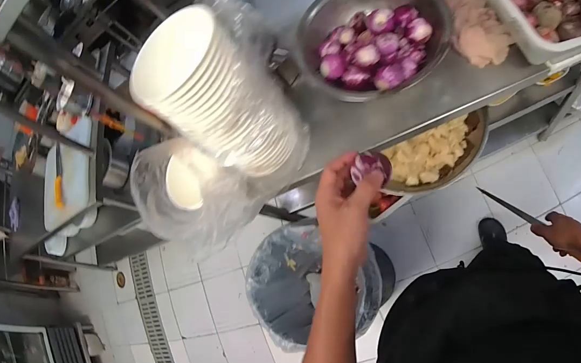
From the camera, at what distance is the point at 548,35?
1.150ft

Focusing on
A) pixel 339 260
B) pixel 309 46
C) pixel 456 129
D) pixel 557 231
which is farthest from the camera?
pixel 456 129

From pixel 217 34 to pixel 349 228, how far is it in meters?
0.265

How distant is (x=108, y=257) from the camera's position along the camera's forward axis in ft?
6.576

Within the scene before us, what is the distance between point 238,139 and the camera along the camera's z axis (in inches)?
17.74

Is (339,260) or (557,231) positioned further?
(557,231)

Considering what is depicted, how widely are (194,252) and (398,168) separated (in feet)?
1.738

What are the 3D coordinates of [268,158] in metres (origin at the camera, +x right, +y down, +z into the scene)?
(-0.035, -0.036, 0.522)

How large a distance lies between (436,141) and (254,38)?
1.902ft

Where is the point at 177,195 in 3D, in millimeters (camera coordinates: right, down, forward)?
(-220, 32, 616)

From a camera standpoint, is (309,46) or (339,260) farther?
(309,46)

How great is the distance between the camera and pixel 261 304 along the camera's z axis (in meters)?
0.954

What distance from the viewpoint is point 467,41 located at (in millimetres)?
507

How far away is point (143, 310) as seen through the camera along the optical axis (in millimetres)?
1820

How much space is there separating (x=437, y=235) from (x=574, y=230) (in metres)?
0.888

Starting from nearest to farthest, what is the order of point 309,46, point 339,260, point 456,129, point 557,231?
point 339,260, point 557,231, point 309,46, point 456,129

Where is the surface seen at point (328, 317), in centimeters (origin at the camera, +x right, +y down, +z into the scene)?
(3.6, 15.6, 35.5)

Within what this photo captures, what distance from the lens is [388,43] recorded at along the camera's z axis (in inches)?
21.25

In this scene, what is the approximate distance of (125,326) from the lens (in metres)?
1.826

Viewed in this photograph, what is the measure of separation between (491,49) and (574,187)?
102.6 centimetres

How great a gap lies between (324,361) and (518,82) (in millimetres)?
569

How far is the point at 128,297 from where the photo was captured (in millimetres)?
1884
